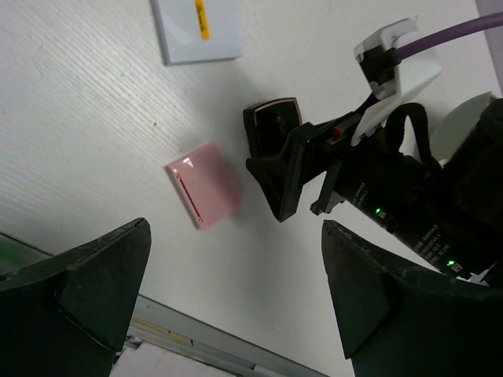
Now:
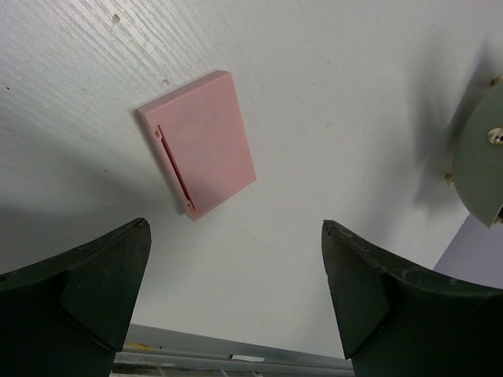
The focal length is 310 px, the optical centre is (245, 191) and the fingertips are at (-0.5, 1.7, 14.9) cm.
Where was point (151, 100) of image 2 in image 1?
[173, 161]
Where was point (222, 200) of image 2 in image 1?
[221, 217]
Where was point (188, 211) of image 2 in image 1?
[199, 225]
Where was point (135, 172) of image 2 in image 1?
[167, 201]
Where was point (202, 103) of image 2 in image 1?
[200, 159]
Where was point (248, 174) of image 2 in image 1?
[234, 201]
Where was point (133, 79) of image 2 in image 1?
[164, 151]
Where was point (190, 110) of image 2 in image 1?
[194, 163]
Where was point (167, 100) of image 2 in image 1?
[182, 159]
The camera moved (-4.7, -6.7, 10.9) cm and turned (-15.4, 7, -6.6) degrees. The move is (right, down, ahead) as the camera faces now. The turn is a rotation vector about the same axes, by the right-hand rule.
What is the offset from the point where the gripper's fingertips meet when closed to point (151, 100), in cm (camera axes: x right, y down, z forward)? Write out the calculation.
In image 1: (173, 161)
Lens distortion: small
With the camera's turn undone = (173, 161) rotated by (15.4, -7, 6.6) degrees = (134, 58)
Parallax in y = 58 - 100 = -42 px
Pixels from centre = 58 - 191 = -133 px
Depth = (focal length × move down - pixels from centre × move ahead) / parallax = (310 × (-6.7) - (-133) × 10.9) / (-42) = (-2077 - (-1449.7)) / (-42) = -627.3 / (-42) = 14.9 cm
Right of the camera = (x - centre x) × depth / focal length = (151 - 245) × 14.9 / 310 = -4.5 cm
Down from the camera = (y - centre y) × depth / focal length = (100 - 191) × 14.9 / 310 = -4.4 cm
From the fingertips = (right, down, depth) - fingertips = (-4.5, -4.4, 14.9) - (-0.5, 1.7, 14.9) = (-4.0, -6.1, 0.0) cm
If I closed now, would that point be between the fingertips? no
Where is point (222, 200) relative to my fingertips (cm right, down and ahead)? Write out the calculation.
In image 1: (221, 217)
Lens distortion: small
With the camera's turn undone = (221, 217) rotated by (15.4, -7, 6.6) degrees = (184, 127)
Parallax in y = 127 - 200 = -73 px
Pixels from centre = 127 - 191 = -64 px
Depth = (focal length × move down - pixels from centre × move ahead) / parallax = (310 × (-6.7) - (-64) × 10.9) / (-73) = (-2077 - (-697.6)) / (-73) = -1379.4 / (-73) = 18.9 cm
Right of the camera = (x - centre x) × depth / focal length = (222 - 245) × 18.9 / 310 = -1.4 cm
Down from the camera = (y - centre y) × depth / focal length = (200 - 191) × 18.9 / 310 = 0.5 cm
From the fingertips = (right, down, depth) - fingertips = (-1.4, 0.5, 18.9) - (-0.5, 1.7, 14.9) = (-0.9, -1.2, 4.0) cm
If I closed now, would that point be between the fingertips? no
